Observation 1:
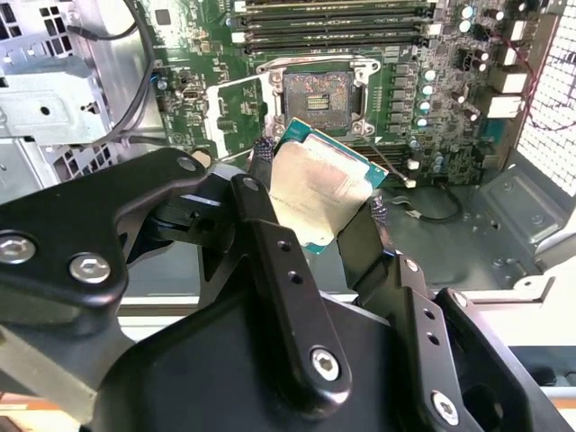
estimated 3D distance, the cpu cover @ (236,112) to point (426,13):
17 centimetres.
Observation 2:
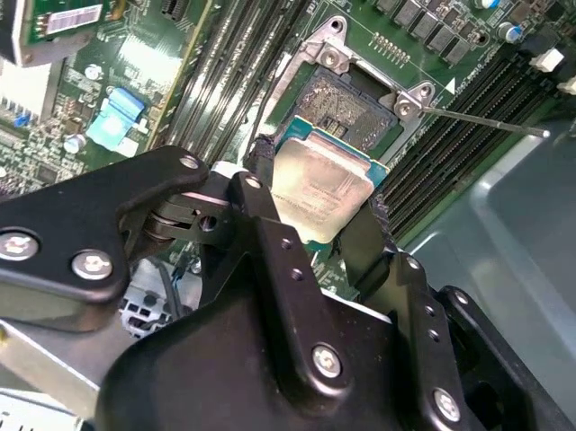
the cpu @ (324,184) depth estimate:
15 centimetres.
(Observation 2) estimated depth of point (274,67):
18 centimetres.
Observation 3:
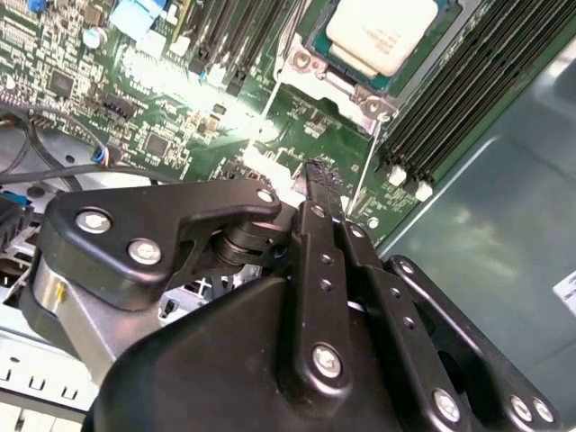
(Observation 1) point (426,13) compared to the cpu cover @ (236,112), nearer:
Point (426,13).
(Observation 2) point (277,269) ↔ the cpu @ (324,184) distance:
8 centimetres.
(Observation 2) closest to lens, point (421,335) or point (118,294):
Point (118,294).
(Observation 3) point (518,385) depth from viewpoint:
9 centimetres.
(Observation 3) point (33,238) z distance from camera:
22 centimetres.
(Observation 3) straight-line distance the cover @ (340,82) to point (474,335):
14 centimetres.
